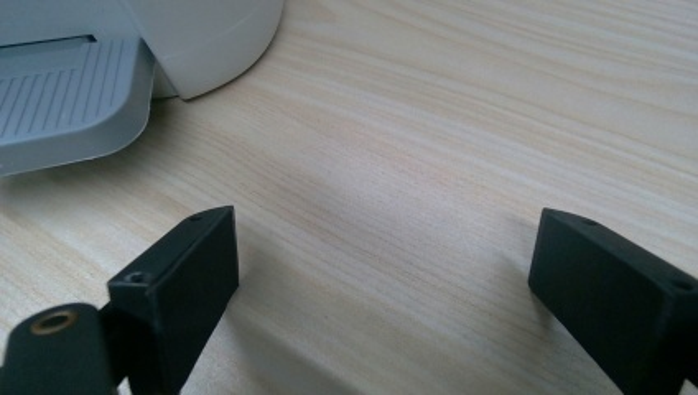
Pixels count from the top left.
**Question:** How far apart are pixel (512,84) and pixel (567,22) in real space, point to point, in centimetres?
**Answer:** 5.0 centimetres

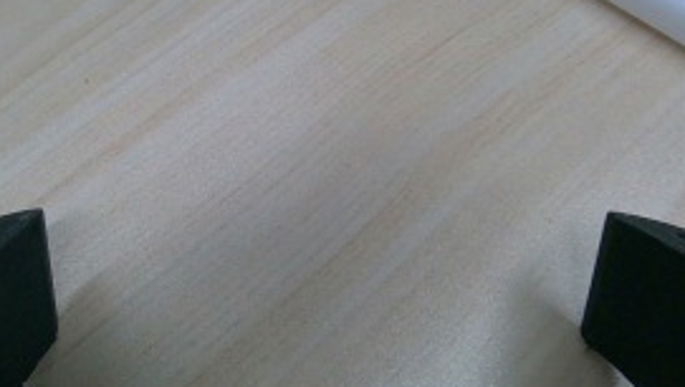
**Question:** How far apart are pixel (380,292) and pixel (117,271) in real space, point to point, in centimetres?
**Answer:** 4.8 centimetres

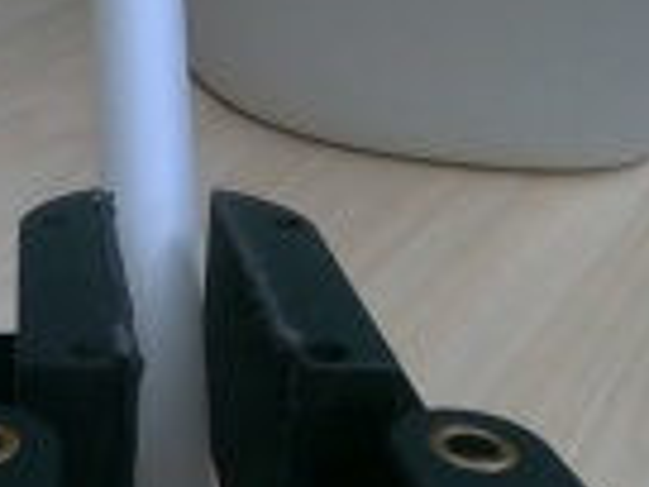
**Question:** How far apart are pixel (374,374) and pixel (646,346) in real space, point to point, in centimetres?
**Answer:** 24.4 centimetres

